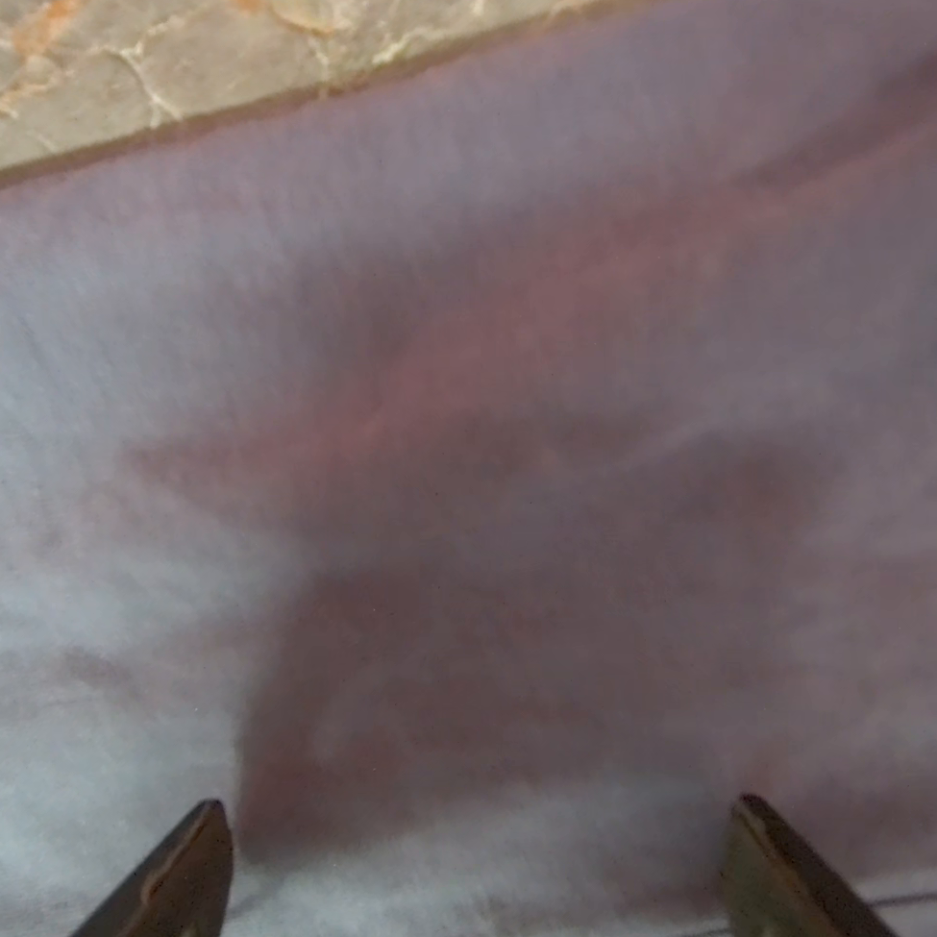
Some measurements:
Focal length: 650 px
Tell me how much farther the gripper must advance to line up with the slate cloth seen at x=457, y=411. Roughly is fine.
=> Roughly 3 cm.
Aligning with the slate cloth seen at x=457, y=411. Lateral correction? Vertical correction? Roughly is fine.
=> 0 cm to the left and 5 cm up to line up with the slate cloth seen at x=457, y=411.
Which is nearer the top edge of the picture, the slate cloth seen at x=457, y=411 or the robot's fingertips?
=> The slate cloth seen at x=457, y=411 is nearer the top of the picture than the robot's fingertips.
